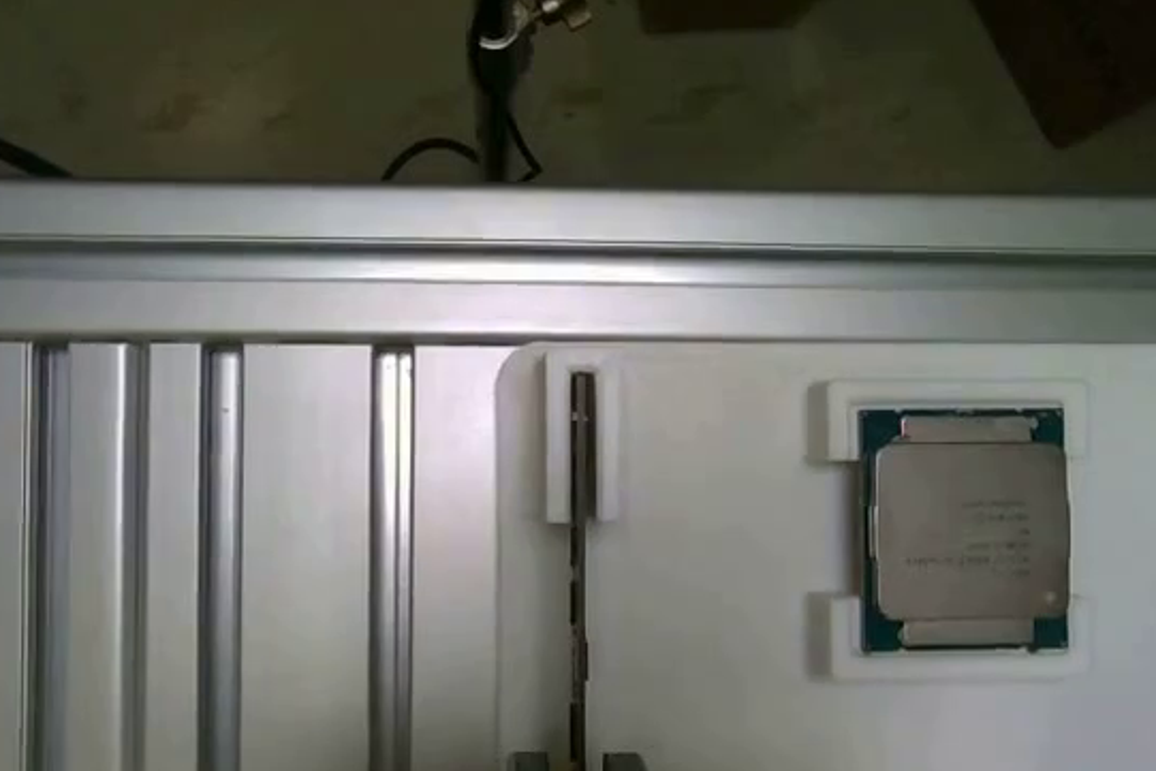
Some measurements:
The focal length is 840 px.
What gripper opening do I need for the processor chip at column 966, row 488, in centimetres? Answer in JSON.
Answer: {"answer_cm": 4.2}
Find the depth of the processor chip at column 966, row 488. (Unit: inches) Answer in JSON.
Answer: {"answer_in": 6.8}
